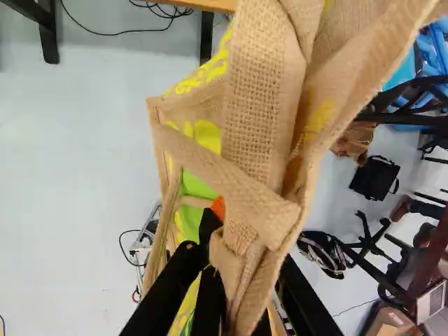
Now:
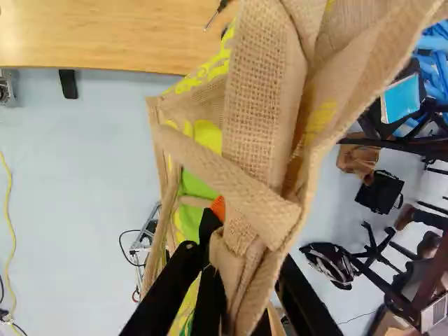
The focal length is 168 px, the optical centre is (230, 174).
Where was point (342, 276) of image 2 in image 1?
[334, 264]
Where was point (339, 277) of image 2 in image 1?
[330, 265]
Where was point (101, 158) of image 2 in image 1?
[81, 129]
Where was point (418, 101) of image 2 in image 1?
[413, 71]
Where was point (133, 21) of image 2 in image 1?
out of view
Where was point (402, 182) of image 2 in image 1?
[398, 167]
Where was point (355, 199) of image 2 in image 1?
[350, 187]
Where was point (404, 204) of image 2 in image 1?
[400, 194]
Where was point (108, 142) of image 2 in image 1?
[88, 112]
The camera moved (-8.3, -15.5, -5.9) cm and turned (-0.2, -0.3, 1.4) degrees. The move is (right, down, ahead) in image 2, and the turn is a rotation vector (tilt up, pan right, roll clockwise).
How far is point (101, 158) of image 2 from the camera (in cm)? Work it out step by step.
Same point in image 1: (81, 129)
Lens distortion: small
Corrected for the turn = (81, 129) rotated by (0.2, 0.3, -1.4) degrees = (81, 132)
Parallax in y = 132 - 158 = -26 px
Pixels from centre = 132 - 174 = -42 px
Depth = (focal length * move down - pixels from centre * move ahead) / parallax = (168 * (-15.5) - (-42) * (-5.9)) / (-26) = (-2604 - 247.8) / (-26) = -2851.8 / (-26) = 109.7 cm
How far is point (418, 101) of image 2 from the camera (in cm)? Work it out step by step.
Same point in image 1: (413, 71)
Lens distortion: too large to triangulate
Estimated depth ≈ 81.3 cm
